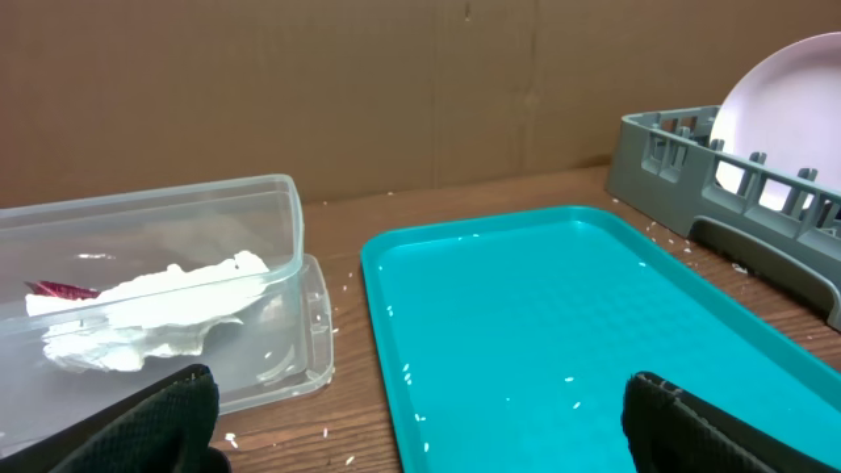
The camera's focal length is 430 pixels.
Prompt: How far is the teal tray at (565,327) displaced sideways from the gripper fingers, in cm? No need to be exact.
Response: Roughly 12 centimetres right for the teal tray at (565,327).

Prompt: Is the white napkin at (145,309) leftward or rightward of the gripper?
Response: Easy: left.

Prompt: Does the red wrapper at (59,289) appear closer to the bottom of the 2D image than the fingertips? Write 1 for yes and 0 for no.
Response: 0.

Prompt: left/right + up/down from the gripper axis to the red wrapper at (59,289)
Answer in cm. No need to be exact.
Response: To line the gripper up with the red wrapper at (59,289) in its own frame, it should move 31 centimetres left and 13 centimetres down.

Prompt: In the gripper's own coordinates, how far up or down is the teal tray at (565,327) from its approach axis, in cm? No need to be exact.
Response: The up/down offset of the teal tray at (565,327) from the tool axis, in the gripper frame, is 16 centimetres down.

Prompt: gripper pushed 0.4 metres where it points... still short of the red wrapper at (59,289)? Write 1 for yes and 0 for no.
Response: 0

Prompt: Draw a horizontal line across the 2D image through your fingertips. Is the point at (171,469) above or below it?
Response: The point at (171,469) appears below the fingertips in the 2D image.

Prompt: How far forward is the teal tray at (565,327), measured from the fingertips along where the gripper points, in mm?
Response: 220 millimetres from the fingertips.

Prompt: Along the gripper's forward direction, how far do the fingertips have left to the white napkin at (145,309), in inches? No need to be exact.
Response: 6 inches.

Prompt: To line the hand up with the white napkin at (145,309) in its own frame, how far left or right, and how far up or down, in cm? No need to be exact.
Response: Aligning the claw with the white napkin at (145,309) in the gripper frame takes 18 centimetres left and 9 centimetres down.

